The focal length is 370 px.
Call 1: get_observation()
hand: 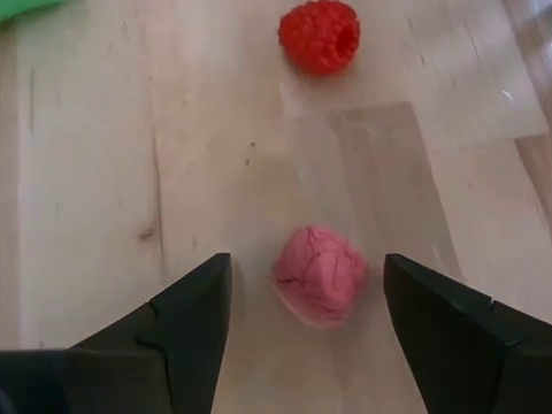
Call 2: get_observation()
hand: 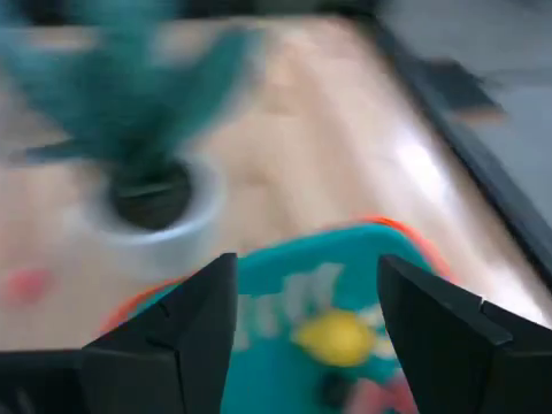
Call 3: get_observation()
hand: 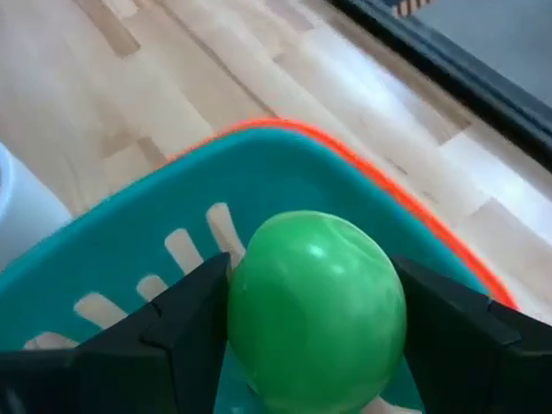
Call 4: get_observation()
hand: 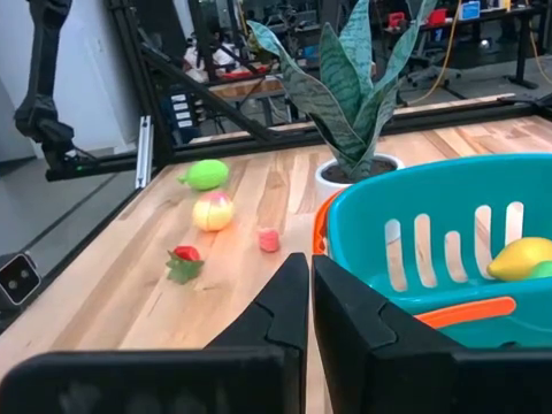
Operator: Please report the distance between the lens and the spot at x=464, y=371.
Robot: approximately 0.034 m
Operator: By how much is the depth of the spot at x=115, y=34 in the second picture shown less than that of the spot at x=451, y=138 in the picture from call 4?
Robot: 0.420 m
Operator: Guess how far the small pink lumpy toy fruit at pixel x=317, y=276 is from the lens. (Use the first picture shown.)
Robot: approximately 0.093 m
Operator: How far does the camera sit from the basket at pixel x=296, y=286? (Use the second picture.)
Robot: approximately 0.297 m
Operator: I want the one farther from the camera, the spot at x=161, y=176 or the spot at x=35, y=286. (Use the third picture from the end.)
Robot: the spot at x=35, y=286
